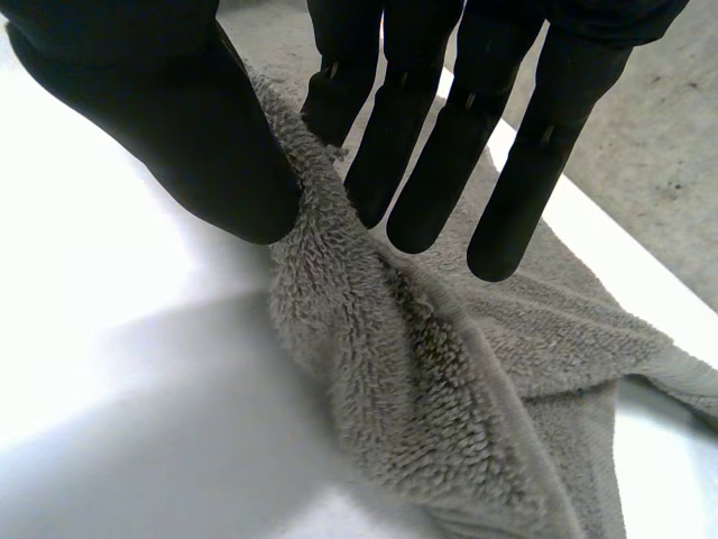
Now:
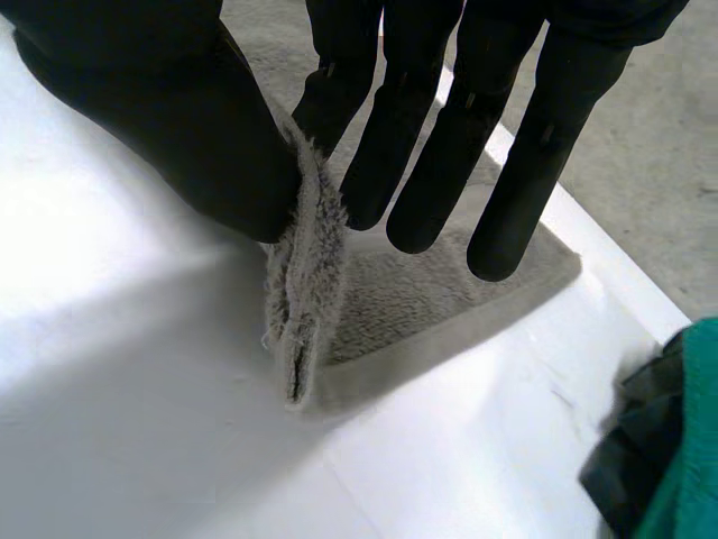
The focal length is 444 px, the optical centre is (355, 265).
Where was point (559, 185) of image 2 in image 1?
[678, 281]
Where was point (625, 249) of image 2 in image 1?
out of view
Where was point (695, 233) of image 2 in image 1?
out of view
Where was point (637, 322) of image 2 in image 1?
out of view
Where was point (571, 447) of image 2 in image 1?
out of view
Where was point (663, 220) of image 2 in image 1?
out of view
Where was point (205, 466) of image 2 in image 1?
out of view
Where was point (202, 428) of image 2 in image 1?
out of view
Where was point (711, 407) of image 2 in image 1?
out of view
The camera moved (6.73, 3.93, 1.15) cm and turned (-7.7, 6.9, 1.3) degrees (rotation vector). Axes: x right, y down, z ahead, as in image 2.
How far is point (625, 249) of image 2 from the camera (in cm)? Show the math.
In image 1: out of view, so can't triangulate
Depth by eye ≈ 56.9 cm
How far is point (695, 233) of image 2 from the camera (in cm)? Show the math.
In image 1: out of view, so can't triangulate
Depth by eye ≈ 52.3 cm
